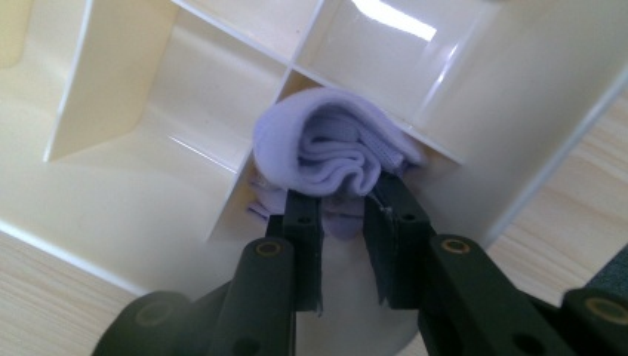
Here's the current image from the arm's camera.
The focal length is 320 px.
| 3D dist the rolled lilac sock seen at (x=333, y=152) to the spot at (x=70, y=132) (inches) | 3 |
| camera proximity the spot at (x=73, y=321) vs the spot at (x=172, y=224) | spot at (x=172, y=224) |
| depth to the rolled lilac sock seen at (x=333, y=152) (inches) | 4 |
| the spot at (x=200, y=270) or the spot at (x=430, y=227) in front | spot at (x=430, y=227) |
